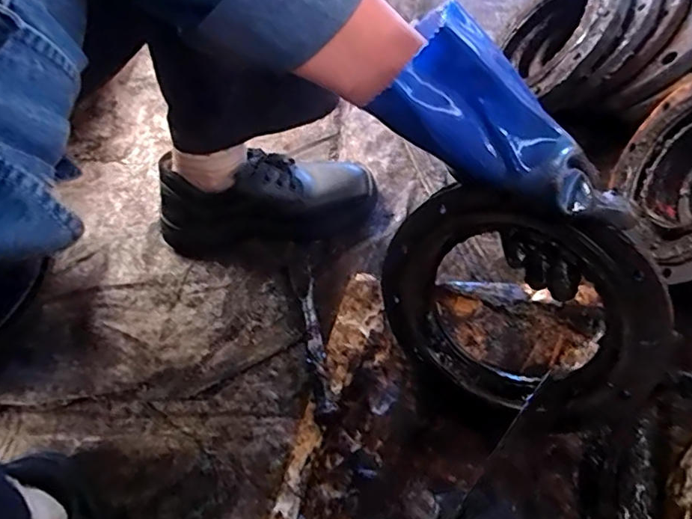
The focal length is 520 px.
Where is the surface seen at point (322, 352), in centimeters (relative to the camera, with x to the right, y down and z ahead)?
(-2.3, 9.8, 55.6)

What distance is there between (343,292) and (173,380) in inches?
7.95

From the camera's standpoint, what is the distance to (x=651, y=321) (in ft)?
1.228

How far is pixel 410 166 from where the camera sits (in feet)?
2.309

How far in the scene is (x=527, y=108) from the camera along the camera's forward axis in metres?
0.335

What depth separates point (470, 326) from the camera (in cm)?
52.8

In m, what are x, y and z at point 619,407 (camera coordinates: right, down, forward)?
(0.229, 0.125, 0.419)

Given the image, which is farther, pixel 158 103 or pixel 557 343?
pixel 158 103

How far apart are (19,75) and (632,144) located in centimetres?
60.4

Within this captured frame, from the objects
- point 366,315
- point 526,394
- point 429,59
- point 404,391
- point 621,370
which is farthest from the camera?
point 366,315

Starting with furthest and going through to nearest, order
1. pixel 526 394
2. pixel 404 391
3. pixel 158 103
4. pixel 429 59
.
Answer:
pixel 158 103, pixel 404 391, pixel 526 394, pixel 429 59

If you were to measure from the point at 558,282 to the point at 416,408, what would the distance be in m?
0.190

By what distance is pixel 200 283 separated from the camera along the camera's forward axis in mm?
637

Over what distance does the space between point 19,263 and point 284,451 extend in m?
0.328

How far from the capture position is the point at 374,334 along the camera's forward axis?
22.03 inches

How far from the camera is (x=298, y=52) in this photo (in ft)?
1.129

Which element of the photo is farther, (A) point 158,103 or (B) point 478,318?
(A) point 158,103

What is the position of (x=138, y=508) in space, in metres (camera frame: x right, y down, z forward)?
(-0.191, 0.231, 0.506)

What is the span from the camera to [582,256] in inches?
14.76

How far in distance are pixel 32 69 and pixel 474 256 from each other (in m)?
0.479

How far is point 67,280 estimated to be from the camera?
65.7 centimetres

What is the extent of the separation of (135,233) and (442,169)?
402 millimetres

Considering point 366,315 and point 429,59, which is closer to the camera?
point 429,59
